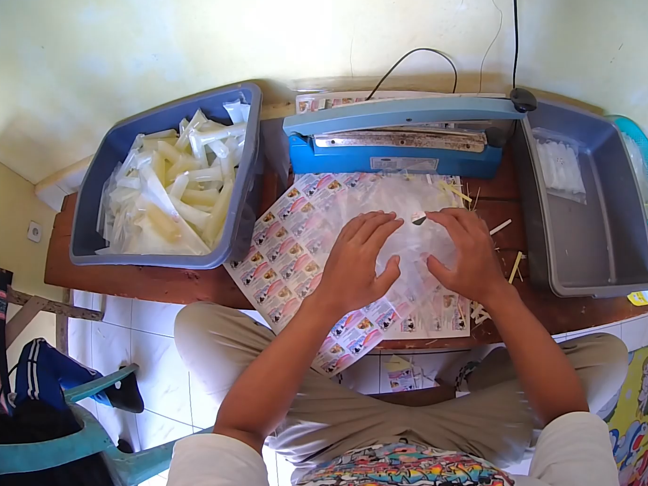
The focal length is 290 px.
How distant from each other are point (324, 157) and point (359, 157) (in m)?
0.062

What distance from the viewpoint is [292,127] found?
0.460 meters

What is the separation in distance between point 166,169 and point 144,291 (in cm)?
28.2

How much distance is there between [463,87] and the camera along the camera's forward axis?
47.6 centimetres

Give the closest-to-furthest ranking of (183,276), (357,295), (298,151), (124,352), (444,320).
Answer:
(357,295)
(444,320)
(298,151)
(183,276)
(124,352)

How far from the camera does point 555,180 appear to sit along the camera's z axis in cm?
45.6

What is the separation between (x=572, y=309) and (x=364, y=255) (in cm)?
45.7

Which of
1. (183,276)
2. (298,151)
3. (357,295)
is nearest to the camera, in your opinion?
(357,295)

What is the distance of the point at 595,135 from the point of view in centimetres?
40.9

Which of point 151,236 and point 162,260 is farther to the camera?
point 151,236

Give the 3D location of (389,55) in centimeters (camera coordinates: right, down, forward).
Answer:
(11.1, -34.6, 43.7)

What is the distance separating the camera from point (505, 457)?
0.312 m

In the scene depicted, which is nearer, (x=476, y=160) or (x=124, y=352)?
(x=476, y=160)

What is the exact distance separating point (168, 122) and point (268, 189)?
0.300m

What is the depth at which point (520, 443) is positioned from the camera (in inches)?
12.03

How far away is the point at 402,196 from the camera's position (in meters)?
0.477

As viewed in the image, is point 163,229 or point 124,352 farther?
point 124,352

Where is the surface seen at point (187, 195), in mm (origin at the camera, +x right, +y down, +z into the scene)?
(-276, -95, 531)

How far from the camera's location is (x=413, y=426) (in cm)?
40.2

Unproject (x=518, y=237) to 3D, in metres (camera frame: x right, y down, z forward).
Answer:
(0.370, -0.011, 0.460)

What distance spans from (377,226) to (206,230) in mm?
299

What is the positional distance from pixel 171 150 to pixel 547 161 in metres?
0.818

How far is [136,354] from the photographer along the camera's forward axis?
0.850 meters
